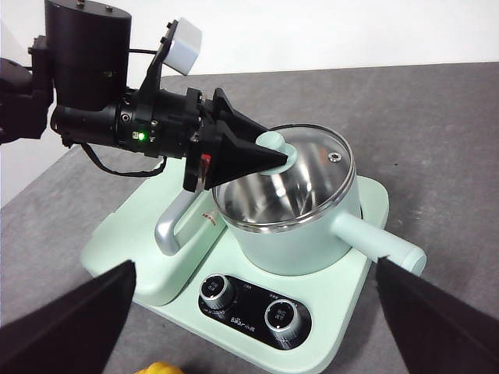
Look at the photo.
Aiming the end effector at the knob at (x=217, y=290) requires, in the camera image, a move down.
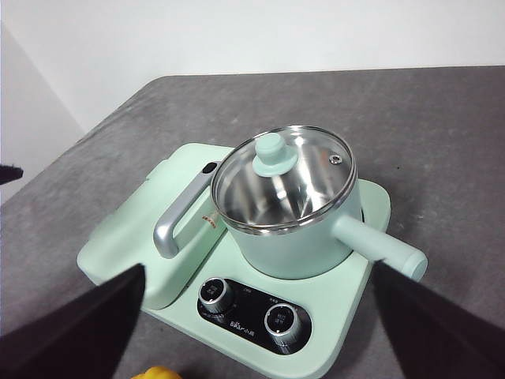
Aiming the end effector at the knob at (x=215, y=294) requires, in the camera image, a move down.
